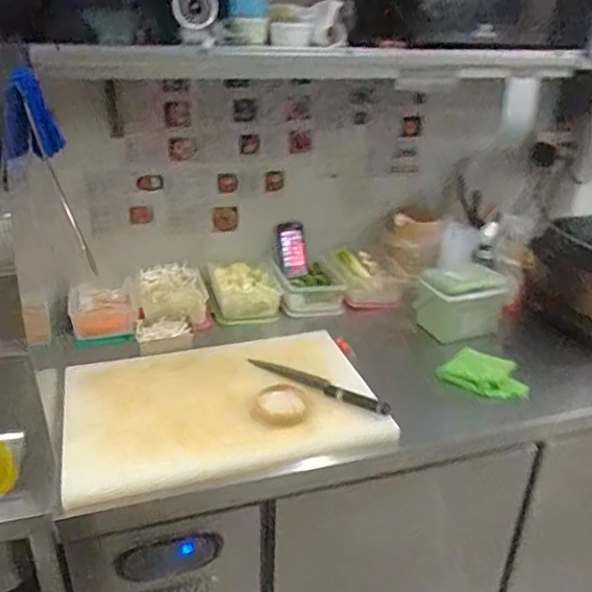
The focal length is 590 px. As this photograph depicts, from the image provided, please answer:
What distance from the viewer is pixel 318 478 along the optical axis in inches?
40.72

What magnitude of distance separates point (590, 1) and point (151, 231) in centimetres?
121.6

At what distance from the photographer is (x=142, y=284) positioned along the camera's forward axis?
1.48 m

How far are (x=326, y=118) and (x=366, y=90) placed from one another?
0.13 metres

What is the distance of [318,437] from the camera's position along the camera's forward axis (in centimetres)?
107.0

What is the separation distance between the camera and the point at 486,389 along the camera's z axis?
1.22 meters

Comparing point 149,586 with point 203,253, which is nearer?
point 149,586

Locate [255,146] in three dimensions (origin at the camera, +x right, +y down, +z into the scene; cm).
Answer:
(-10.4, -38.6, 152.9)

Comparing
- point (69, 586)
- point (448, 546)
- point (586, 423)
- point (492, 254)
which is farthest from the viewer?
point (492, 254)

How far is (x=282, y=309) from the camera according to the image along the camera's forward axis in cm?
147.3

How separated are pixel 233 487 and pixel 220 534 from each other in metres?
0.09

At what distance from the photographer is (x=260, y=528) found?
104.1 centimetres

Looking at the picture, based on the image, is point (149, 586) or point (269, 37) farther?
point (269, 37)

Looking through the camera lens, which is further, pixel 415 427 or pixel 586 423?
pixel 415 427

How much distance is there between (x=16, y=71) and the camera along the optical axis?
3.016 feet

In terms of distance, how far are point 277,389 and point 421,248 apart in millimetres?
702

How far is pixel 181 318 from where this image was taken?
4.456 feet

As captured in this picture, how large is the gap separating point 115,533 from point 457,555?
0.78m

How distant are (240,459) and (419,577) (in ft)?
1.94

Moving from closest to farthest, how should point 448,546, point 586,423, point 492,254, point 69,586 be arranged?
point 69,586 < point 586,423 < point 448,546 < point 492,254

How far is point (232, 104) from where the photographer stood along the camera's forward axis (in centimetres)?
140.8

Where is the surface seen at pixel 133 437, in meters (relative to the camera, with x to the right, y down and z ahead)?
(-0.289, 0.252, 1.057)

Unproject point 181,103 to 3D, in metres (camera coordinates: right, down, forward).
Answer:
(-0.260, -0.439, 1.351)
